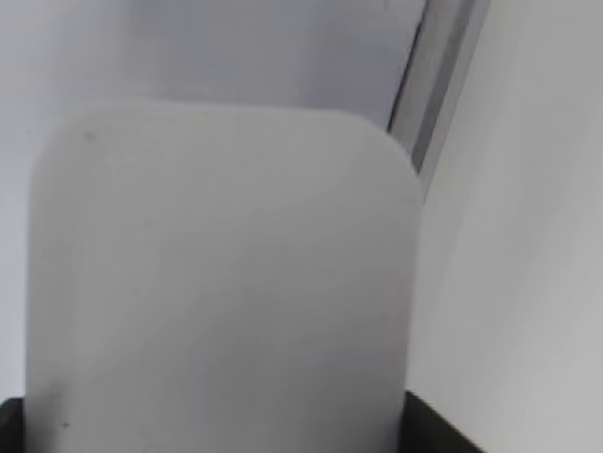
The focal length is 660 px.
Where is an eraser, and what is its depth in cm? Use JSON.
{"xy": [223, 340], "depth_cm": 10.2}
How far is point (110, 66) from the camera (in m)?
0.193
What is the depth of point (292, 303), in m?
0.102
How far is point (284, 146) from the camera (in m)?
0.098
